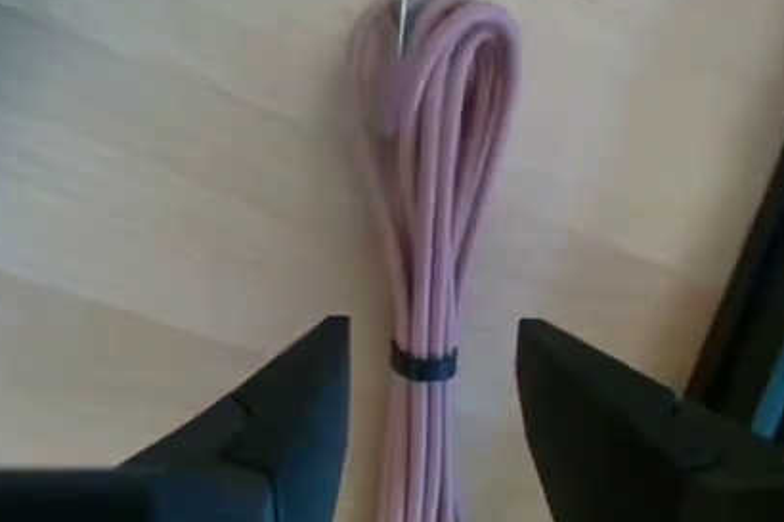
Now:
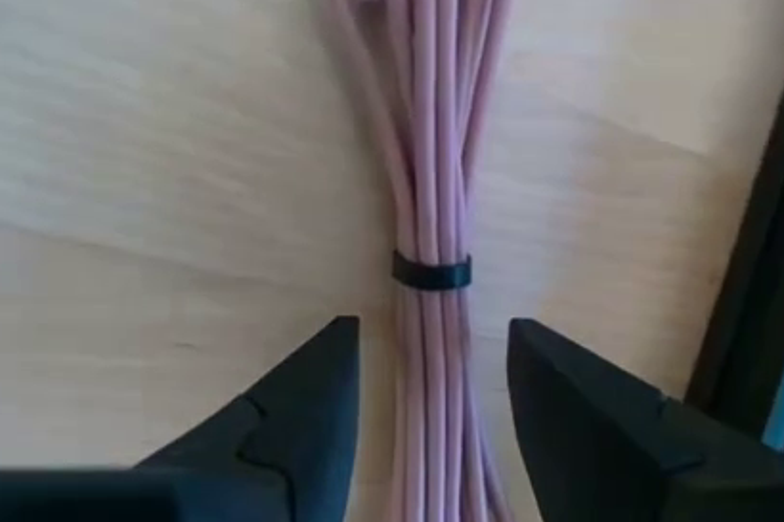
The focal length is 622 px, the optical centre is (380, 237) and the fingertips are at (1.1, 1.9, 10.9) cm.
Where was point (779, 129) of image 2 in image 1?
[746, 250]
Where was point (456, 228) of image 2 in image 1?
[444, 328]
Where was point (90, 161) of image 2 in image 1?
[134, 245]
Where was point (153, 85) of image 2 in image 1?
[192, 187]
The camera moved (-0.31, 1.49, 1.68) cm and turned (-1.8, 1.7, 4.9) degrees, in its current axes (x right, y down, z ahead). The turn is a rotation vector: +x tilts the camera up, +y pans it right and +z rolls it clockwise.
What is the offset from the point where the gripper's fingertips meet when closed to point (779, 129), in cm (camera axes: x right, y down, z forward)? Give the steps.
Match in image 1: (746, 250)
Lens distortion: small
Corrected for the turn = (746, 250) rotated by (1.8, -1.7, -4.9) degrees = (721, 200)
Parallax in y = 200 - 129 = 71 px
Pixels from centre = 200 - 237 = -37 px
Depth = (focal length × move down - pixels from centre × move ahead) / parallax = (622 × 1.49 - (-37) × 1.68) / 71 = (926.78 - (-62.16)) / 71 = 988.94 / 71 = 13.9 cm
Right of the camera = (x - centre x) × depth / focal length = (779 - 380) × 13.9 / 622 = 8.9 cm
Down from the camera = (y - centre y) × depth / focal length = (129 - 237) × 13.9 / 622 = -2.4 cm
From the fingertips = (right, down, depth) - fingertips = (8.9, -2.4, 13.9) - (1.1, 1.9, 10.9) = (7.8, -4.3, 3.0) cm
Between the fingers? no
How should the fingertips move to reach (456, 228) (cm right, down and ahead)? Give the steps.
Match in image 1: (444, 328)
Lens distortion: small
Corrected for the turn = (444, 328) rotated by (1.8, -1.7, -4.9) degrees = (432, 303)
Parallax in y = 303 - 228 = 75 px
Pixels from centre = 303 - 237 = 66 px
Depth = (focal length × move down - pixels from centre × move ahead) / parallax = (622 × 1.49 - 66 × 1.68) / 75 = (926.78 - 110.88) / 75 = 815.9 / 75 = 10.9 cm
Right of the camera = (x - centre x) × depth / focal length = (456 - 380) × 10.9 / 622 = 1.3 cm
Down from the camera = (y - centre y) × depth / focal length = (228 - 237) × 10.9 / 622 = -0.2 cm
From the fingertips = (right, down, depth) - fingertips = (1.3, -0.2, 10.9) - (1.1, 1.9, 10.9) = (0.2, -2.1, 0.0) cm
Between the fingers? no
